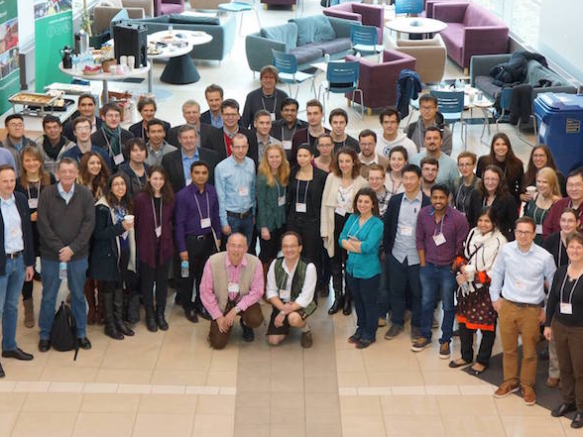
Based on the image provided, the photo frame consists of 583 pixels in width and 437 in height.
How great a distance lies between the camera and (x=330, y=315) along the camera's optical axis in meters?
9.42

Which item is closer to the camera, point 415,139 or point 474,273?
point 474,273

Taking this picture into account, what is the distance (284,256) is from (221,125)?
2.20 meters

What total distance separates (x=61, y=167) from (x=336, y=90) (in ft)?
24.7

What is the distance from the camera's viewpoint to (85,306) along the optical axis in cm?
861

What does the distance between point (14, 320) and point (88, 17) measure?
10.8 meters

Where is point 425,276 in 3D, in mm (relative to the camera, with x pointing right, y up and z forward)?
(1063, -463, 8553)

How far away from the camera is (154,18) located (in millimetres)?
18487

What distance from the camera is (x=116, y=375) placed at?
8337 mm

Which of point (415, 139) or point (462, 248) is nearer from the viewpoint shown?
point (462, 248)

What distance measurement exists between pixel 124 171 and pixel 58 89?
5324 millimetres

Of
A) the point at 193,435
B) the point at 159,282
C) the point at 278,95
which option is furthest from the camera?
the point at 278,95

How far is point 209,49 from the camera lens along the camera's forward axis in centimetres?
1819

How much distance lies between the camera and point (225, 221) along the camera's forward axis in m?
9.13

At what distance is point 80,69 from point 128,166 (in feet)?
19.8

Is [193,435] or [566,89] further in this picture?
[566,89]

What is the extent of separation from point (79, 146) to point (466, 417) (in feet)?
13.3

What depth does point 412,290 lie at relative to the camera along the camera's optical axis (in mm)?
8802

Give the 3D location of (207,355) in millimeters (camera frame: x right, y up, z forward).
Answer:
(-676, -1103, 8696)

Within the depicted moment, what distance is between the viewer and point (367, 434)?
7.59 meters

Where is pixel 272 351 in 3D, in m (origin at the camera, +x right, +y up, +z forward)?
(-0.16, -1.08, 8.80)

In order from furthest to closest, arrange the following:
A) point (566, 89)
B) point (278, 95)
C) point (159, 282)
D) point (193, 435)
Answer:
point (566, 89), point (278, 95), point (159, 282), point (193, 435)

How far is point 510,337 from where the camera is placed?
7.90 m
